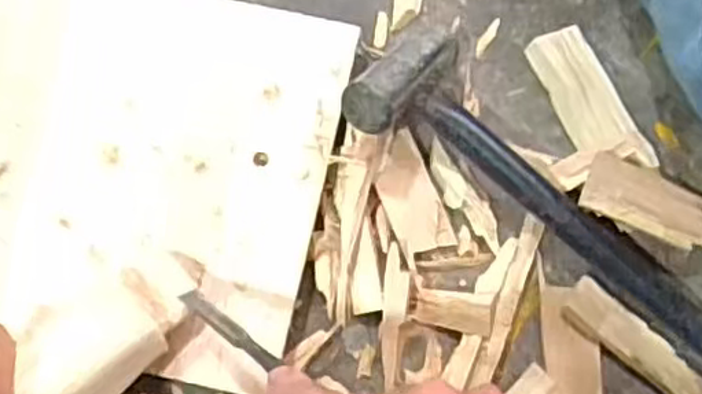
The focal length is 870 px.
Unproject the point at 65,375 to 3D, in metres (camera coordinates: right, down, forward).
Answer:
(-0.143, 0.089, 0.440)

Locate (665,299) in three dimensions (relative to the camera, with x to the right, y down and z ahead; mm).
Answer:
(179, 58, 490)

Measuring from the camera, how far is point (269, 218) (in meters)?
0.504

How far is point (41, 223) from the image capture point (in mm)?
508

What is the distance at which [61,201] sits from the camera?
20.11 inches

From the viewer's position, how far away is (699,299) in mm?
514

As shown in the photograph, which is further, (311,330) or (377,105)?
(311,330)

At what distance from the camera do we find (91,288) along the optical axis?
491 millimetres

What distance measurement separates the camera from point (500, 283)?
509 millimetres

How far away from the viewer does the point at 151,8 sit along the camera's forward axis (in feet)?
1.739

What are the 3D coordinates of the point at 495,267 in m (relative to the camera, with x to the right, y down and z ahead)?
(0.085, 0.041, 0.512)

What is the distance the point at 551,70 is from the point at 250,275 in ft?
0.720

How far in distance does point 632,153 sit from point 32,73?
0.359m

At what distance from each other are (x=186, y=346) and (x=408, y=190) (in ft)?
0.515

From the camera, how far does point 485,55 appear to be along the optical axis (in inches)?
21.54

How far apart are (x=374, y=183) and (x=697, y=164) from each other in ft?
0.657

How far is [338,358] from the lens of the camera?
1.681 feet

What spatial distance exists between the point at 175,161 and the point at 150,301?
88mm

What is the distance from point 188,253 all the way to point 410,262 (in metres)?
0.127

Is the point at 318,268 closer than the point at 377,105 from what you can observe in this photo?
No

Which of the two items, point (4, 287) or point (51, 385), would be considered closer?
point (51, 385)
